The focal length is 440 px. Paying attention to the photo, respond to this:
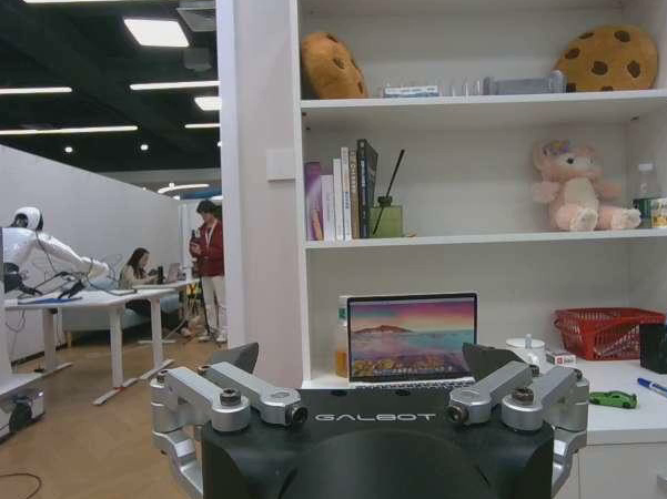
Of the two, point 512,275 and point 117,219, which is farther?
point 117,219

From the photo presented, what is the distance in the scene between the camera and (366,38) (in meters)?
1.300

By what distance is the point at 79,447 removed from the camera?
2.448 meters

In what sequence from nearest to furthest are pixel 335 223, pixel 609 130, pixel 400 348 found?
pixel 400 348
pixel 335 223
pixel 609 130

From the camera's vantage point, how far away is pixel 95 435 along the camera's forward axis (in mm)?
2590

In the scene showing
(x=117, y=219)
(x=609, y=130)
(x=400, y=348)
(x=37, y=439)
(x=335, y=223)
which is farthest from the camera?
(x=117, y=219)

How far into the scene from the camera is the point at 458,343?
998 mm

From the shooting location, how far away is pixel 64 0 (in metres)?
4.303

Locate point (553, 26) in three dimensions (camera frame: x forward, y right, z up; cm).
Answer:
(129.0, 65.9, 67.1)

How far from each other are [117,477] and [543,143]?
232.9 cm

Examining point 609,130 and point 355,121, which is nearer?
point 355,121

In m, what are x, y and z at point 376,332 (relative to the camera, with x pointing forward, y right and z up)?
(0.993, 0.099, -0.189)

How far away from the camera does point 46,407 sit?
10.199 feet

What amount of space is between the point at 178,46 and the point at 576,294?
552.4 cm

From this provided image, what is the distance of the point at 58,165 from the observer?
16.116 feet

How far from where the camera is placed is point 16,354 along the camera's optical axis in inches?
166.87

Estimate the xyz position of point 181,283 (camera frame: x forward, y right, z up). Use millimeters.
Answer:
(4971, -1728, -386)

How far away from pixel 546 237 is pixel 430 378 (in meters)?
0.449

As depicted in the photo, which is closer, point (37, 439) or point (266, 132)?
point (266, 132)

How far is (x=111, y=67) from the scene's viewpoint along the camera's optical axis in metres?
6.146

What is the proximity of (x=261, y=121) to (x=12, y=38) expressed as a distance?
5.449 m

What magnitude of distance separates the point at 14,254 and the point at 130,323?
2334 mm

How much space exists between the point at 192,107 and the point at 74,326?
11.618 feet
